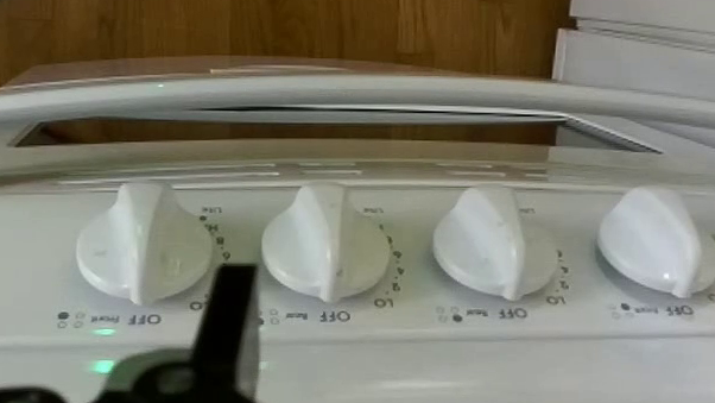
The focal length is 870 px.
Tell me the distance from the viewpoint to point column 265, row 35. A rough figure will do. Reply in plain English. Looking through the camera, point column 265, row 35 is about 122 cm away.
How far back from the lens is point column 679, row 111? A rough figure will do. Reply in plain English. From the viewpoint of this photo, point column 679, row 111 is 47 cm away.
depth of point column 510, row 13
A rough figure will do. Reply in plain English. As far as I can tell, point column 510, row 13 is 128 cm from the camera.
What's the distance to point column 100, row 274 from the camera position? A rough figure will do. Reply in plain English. The camera sees point column 100, row 274 at a depth of 31 cm.
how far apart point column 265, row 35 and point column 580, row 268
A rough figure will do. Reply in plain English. As the crow flies, point column 265, row 35 to point column 580, row 268 is 91 cm.
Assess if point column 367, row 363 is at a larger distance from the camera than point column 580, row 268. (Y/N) N
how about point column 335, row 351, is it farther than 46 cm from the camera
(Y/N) N
